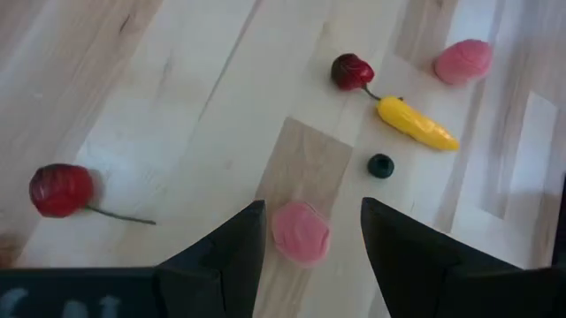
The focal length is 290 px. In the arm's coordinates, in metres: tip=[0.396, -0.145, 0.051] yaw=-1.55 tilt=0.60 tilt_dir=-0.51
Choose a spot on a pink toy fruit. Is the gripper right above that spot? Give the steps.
Pink toy fruit: at (301, 231)
Spot straight below the gripper: (274, 210)
Error right in the image: about 0.012 m
Error up in the image: about -0.010 m
Image right, in the arm's axes = (cos(yaw), sin(yaw)) = (cos(-1.55), sin(-1.55)) = (0.021, -1.000)
Image up, in the arm's axes = (-sin(yaw), cos(yaw)) = (1.000, 0.021)
Move = error right * image right + error up * image up = 0.012 * (0.021, -1.000) + (-0.010) * (1.000, 0.021) = (-0.010, -0.012) m
Goal = tip + move = (0.396, -0.145) + (-0.010, -0.012) = (0.386, -0.157) m
Length of the move = sqrt((-0.010)^2 + (-0.012)^2) = 0.016 m
Lined up (within 0.02 m)? 0.016 < 0.02, so yes
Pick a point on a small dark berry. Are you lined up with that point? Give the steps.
Small dark berry: at (380, 165)
Spot straight below the gripper: (274, 210)
Error right in the image: about 0.067 m
Error up in the image: about 0.028 m
Image right, in the arm's axes = (cos(yaw), sin(yaw)) = (cos(-1.55), sin(-1.55)) = (0.021, -1.000)
Image up, in the arm's axes = (-sin(yaw), cos(yaw)) = (1.000, 0.021)
Move = error right * image right + error up * image up = 0.067 * (0.021, -1.000) + 0.028 * (1.000, 0.021) = (0.029, -0.066) m
Goal = tip + move = (0.396, -0.145) + (0.029, -0.066) = (0.425, -0.211) m
Length of the move = sqrt(0.029^2 + (-0.066)^2) = 0.072 m
Lined up (within 0.02 m)? 0.072 >= 0.02, so no
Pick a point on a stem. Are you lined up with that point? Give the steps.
Stem: at (120, 217)
Spot straight below the gripper: (274, 210)
Error right in the image: about -0.076 m
Error up in the image: about -0.003 m
Image right, in the arm's axes = (cos(yaw), sin(yaw)) = (cos(-1.55), sin(-1.55)) = (0.021, -1.000)
Image up, in the arm's axes = (-sin(yaw), cos(yaw)) = (1.000, 0.021)
Move = error right * image right + error up * image up = -0.076 * (0.021, -1.000) + (-0.003) * (1.000, 0.021) = (-0.005, 0.076) m
Goal = tip + move = (0.396, -0.145) + (-0.005, 0.076) = (0.391, -0.069) m
Length of the move = sqrt((-0.005)^2 + 0.076^2) = 0.076 m
Lined up (within 0.02 m)? 0.076 >= 0.02, so no
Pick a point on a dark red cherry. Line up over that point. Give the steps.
Dark red cherry: at (352, 71)
Spot straight below the gripper: (274, 210)
Error right in the image: about 0.042 m
Error up in the image: about 0.080 m
Image right, in the arm's axes = (cos(yaw), sin(yaw)) = (cos(-1.55), sin(-1.55)) = (0.021, -1.000)
Image up, in the arm's axes = (-sin(yaw), cos(yaw)) = (1.000, 0.021)
Move = error right * image right + error up * image up = 0.042 * (0.021, -1.000) + 0.080 * (1.000, 0.021) = (0.081, -0.040) m
Goal = tip + move = (0.396, -0.145) + (0.081, -0.040) = (0.477, -0.185) m
Length of the move = sqrt(0.081^2 + (-0.040)^2) = 0.090 m
Lined up to begin with (within 0.02 m)? 0.090 >= 0.02, so no
